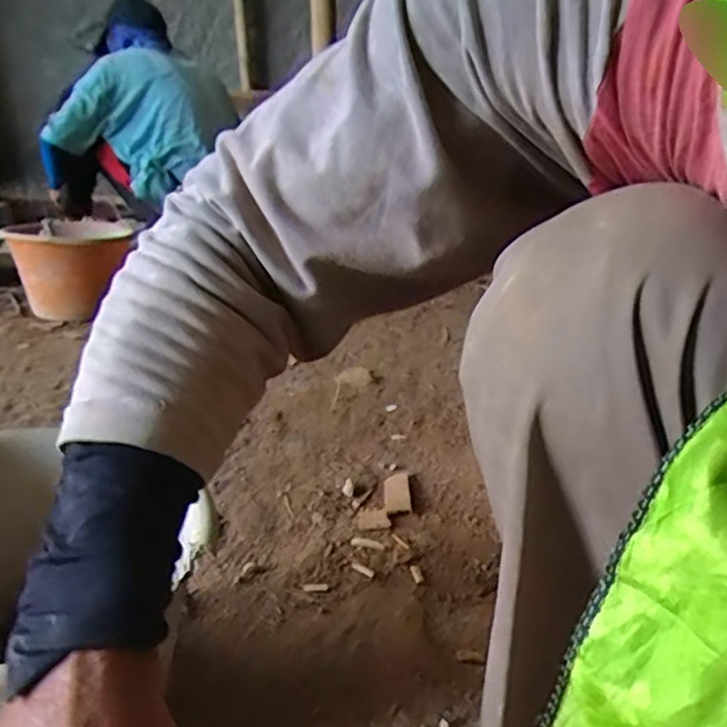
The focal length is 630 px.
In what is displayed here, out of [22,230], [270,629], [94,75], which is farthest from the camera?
[94,75]

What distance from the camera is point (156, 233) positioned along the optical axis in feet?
1.064

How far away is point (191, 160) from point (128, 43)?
15.40 inches

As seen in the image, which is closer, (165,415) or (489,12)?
(489,12)

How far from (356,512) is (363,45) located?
0.638m

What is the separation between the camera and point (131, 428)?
0.262m

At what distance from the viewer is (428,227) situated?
0.971 feet

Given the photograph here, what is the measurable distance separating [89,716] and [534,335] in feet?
0.656

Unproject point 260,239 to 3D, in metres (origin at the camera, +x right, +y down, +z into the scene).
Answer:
(-0.052, -0.062, 0.314)

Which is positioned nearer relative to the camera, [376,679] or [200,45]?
[376,679]

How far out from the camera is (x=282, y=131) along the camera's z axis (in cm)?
29.6

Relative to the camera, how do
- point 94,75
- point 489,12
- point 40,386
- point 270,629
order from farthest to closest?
point 94,75 → point 40,386 → point 270,629 → point 489,12

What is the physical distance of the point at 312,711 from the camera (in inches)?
21.28

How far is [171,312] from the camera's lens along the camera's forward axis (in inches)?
11.45

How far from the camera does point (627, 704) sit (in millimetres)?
139

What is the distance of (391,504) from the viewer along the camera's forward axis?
2.716 feet

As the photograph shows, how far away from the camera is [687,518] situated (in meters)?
0.127

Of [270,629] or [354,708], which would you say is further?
[270,629]

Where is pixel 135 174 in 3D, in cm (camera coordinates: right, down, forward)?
(-58.8, -48.6, 161.5)

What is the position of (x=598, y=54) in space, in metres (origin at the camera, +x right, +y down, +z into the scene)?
(0.078, -0.103, 0.209)

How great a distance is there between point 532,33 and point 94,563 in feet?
0.808

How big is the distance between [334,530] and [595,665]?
0.657 meters

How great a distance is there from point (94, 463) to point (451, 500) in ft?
2.154
